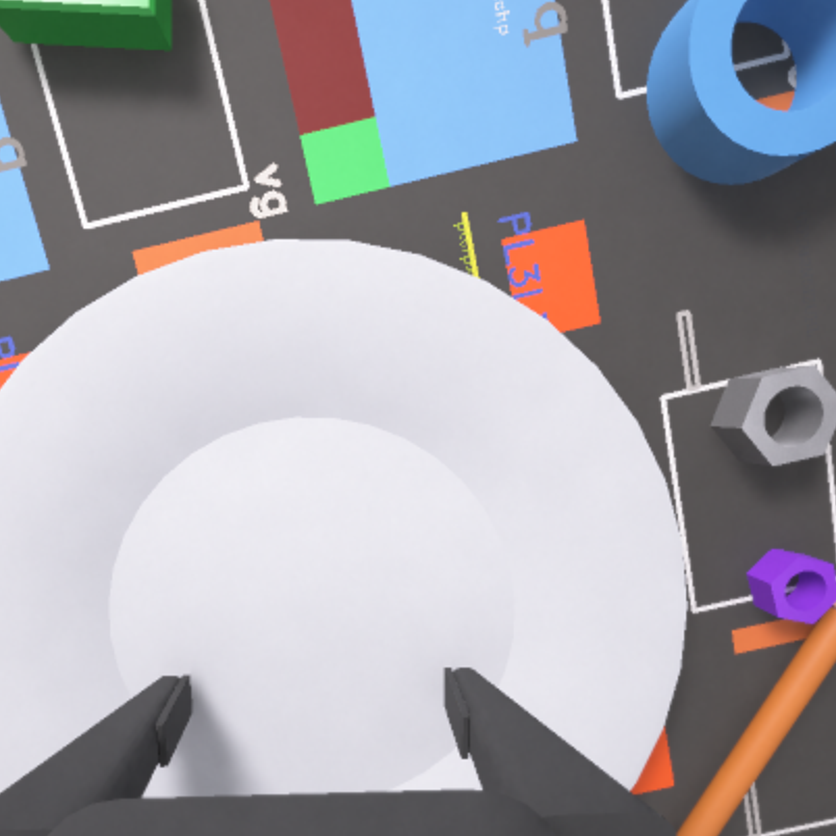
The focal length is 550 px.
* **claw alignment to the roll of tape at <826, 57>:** 13.6 centimetres right / 18.1 centimetres up
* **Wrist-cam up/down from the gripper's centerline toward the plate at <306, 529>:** up
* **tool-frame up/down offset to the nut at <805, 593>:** 3.1 centimetres up
